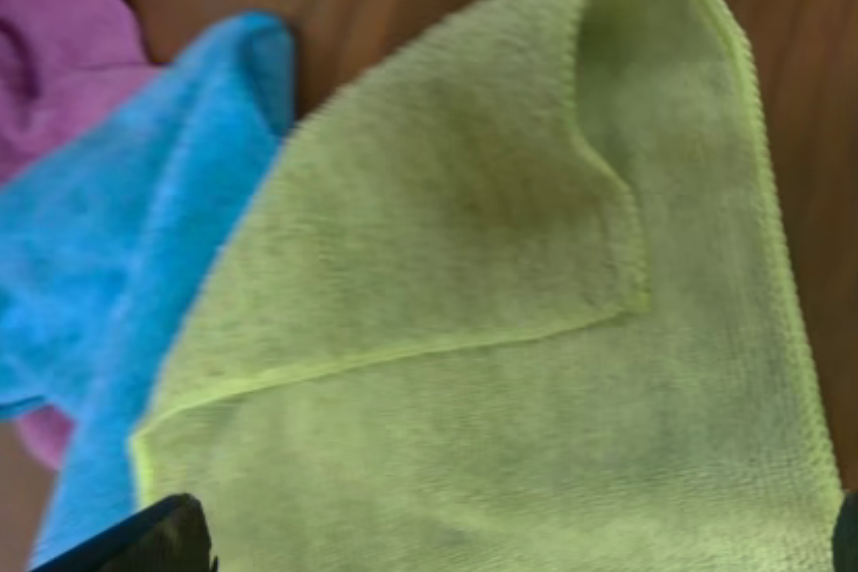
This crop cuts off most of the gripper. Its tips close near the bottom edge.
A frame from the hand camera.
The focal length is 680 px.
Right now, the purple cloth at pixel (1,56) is 324 mm from the gripper tips.
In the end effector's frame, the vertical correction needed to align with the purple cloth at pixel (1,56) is 47 mm up.
